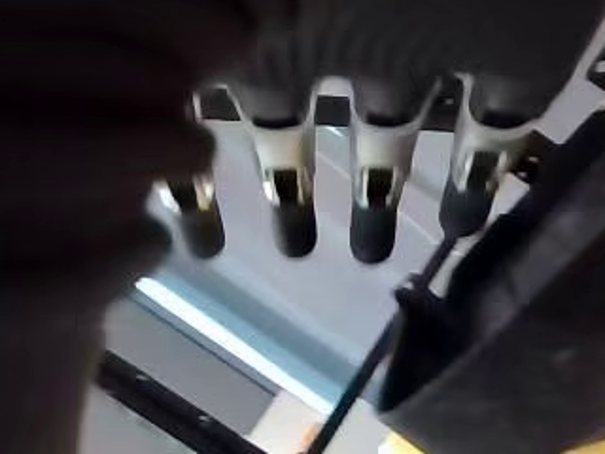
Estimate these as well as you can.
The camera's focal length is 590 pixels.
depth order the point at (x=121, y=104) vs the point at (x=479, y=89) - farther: point at (x=479, y=89)
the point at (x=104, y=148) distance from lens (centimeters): 6.7
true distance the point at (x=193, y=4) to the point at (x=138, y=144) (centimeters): 1.6
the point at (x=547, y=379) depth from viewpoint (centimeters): 14.7
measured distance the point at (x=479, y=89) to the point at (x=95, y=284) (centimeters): 8.3
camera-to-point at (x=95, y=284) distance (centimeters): 7.2
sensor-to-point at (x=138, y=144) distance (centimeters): 7.1
